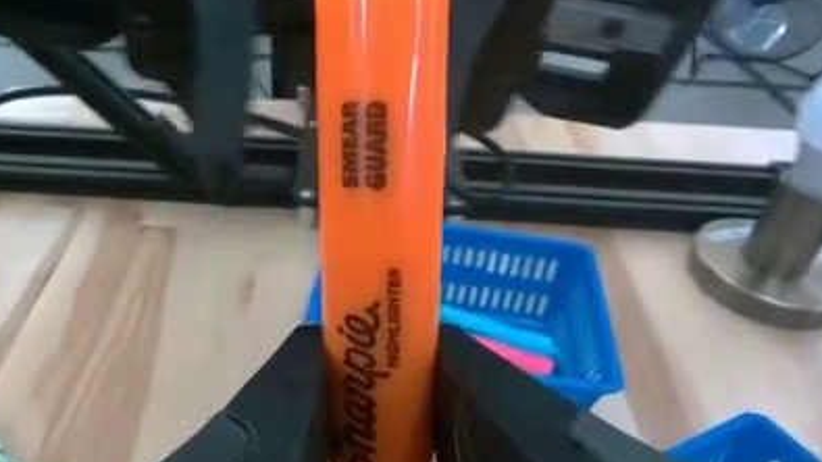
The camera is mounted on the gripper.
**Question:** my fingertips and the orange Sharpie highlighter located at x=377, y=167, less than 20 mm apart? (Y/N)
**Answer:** N

